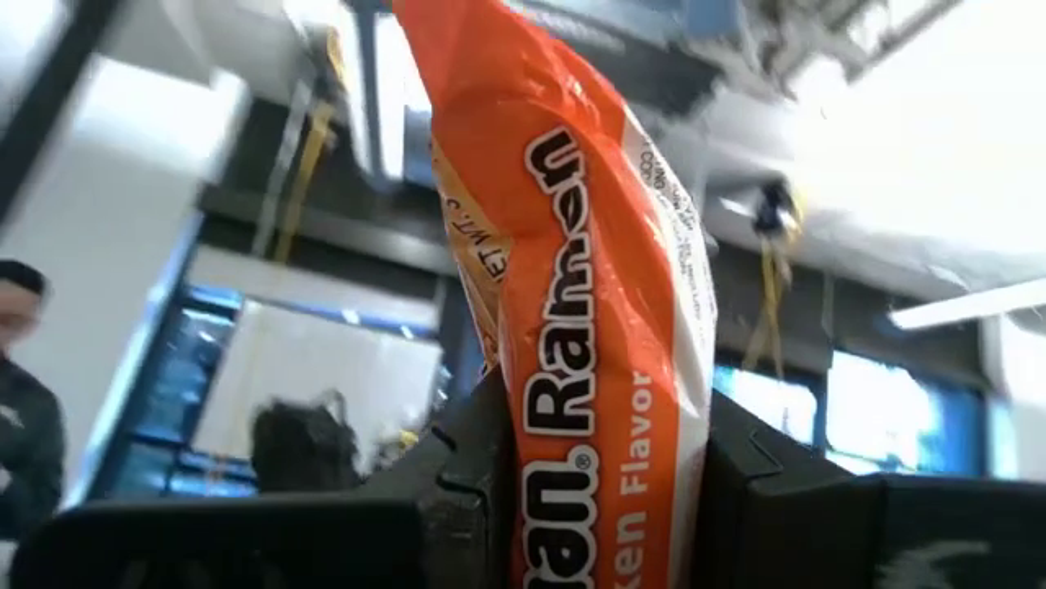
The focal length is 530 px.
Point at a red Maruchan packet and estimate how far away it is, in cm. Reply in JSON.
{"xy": [572, 215], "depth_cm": 7.8}
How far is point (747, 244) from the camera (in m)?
4.314
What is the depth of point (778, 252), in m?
4.248
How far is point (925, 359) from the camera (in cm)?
439.5
